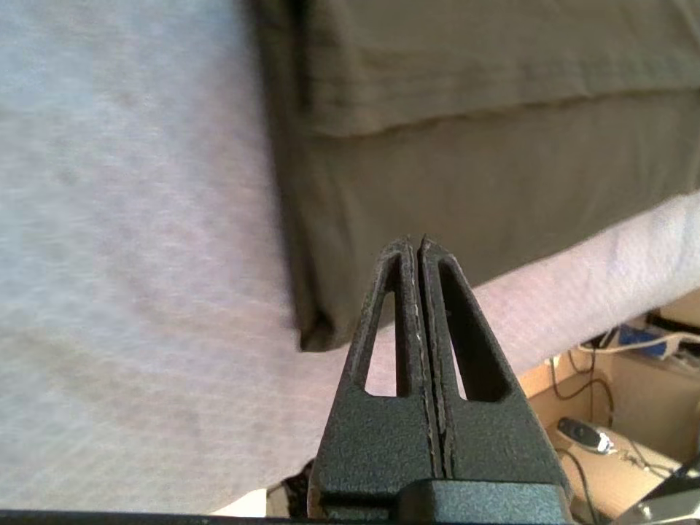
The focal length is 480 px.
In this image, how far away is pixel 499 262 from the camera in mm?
266

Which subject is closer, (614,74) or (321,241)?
(321,241)

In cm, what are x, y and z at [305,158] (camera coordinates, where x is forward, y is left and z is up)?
(18.9, 1.7, 4.1)

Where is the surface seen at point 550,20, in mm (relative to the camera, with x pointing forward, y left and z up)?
(255, -110, 132)

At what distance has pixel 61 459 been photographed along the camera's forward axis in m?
0.171

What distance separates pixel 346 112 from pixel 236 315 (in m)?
0.092

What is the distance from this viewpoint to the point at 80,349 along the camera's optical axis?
0.161 meters

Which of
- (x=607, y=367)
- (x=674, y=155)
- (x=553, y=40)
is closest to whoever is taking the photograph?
(x=553, y=40)

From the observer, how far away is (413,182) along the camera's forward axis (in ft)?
0.720

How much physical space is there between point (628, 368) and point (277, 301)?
4.771 ft

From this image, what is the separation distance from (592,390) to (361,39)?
4.733ft

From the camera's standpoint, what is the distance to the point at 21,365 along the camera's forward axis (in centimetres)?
15.4

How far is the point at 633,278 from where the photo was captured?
0.384 m

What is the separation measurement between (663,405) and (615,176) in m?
1.250

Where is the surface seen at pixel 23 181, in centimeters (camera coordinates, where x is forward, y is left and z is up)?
(14.2, 9.4, 2.3)

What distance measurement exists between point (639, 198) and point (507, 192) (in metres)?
0.145

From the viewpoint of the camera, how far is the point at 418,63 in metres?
0.211

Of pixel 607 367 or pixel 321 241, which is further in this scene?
pixel 607 367

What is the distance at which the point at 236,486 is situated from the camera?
0.228 m

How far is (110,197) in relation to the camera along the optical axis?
15.4 centimetres

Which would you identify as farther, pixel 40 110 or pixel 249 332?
pixel 249 332

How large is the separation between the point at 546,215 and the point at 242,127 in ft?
0.630

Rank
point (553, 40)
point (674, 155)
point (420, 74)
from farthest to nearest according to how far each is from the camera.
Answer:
point (674, 155) → point (553, 40) → point (420, 74)
